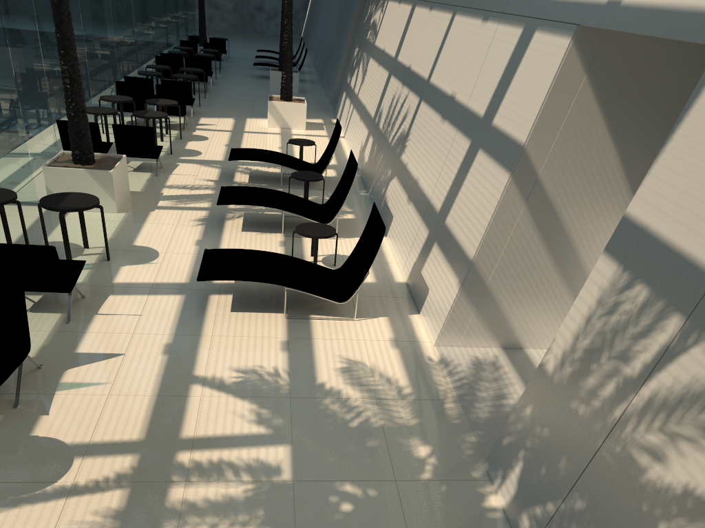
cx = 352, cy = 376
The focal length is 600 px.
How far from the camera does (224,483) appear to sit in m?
4.63

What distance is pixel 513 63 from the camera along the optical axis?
20.5ft

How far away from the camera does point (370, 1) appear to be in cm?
1608

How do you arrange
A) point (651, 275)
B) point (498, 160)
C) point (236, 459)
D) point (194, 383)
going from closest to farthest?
1. point (651, 275)
2. point (236, 459)
3. point (194, 383)
4. point (498, 160)

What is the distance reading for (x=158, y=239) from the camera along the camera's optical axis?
8626mm

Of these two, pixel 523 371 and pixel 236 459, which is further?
pixel 523 371

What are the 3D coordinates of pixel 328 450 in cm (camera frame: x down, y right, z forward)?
(64, -21, 507)

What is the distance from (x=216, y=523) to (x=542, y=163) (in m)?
4.41

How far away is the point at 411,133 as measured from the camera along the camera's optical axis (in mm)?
9455

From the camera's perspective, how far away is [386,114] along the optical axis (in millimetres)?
11409

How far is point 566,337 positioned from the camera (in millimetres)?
4332

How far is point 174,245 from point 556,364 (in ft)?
19.7

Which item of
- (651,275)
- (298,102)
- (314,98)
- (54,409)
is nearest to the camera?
(651,275)

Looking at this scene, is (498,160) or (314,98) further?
(314,98)

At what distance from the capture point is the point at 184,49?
22.5 meters

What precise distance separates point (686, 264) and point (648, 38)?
3.05 meters

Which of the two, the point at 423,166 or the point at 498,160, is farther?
the point at 423,166

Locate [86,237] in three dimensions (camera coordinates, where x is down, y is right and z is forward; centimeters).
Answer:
(-185, -356, 804)

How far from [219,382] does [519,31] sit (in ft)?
15.6

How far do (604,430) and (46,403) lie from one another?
4505 millimetres

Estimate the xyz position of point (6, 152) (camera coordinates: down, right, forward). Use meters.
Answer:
(-3.31, -5.14, 8.91)

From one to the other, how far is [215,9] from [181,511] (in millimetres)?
44416

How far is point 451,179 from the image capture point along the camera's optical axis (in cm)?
727
